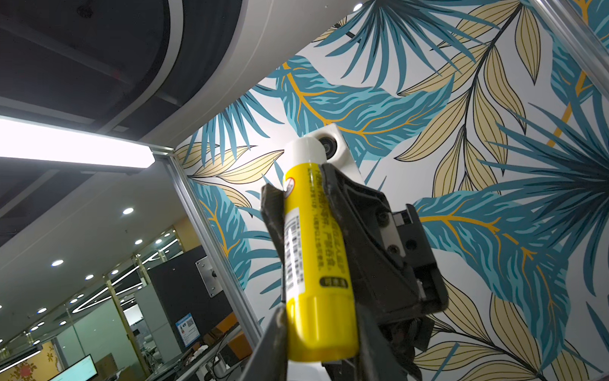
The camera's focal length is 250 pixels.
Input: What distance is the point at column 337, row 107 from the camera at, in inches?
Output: 25.4
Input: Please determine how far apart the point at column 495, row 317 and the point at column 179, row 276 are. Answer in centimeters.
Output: 83.4
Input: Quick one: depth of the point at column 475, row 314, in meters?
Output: 0.591
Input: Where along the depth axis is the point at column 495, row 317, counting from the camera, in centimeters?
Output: 58.2
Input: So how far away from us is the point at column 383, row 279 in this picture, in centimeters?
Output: 12.1
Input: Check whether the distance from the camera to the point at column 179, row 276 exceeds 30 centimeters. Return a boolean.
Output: True
